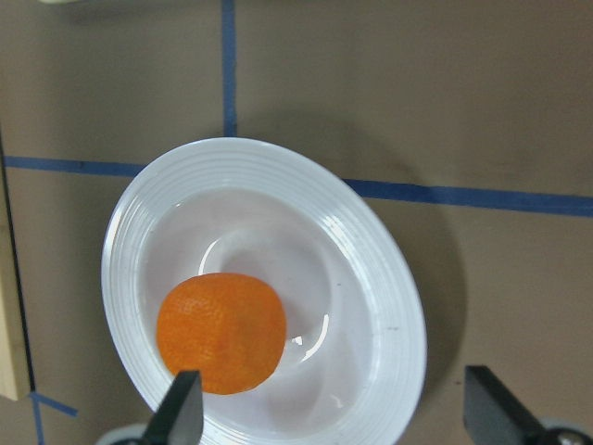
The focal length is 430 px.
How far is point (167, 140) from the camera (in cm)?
30.2
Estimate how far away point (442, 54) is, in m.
0.221
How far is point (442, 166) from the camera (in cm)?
23.1
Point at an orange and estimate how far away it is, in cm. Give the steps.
Pixel: (220, 324)
Edge pixels: (157, 333), (285, 333)
Span in pixels = 285 - 157 = 128 px
Real span ≈ 7.5 cm
Depth = focal length · real span / span in pixels = 430 · 7.5 / 128 = 25.2 cm
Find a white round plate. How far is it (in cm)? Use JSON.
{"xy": [223, 204], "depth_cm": 27.1}
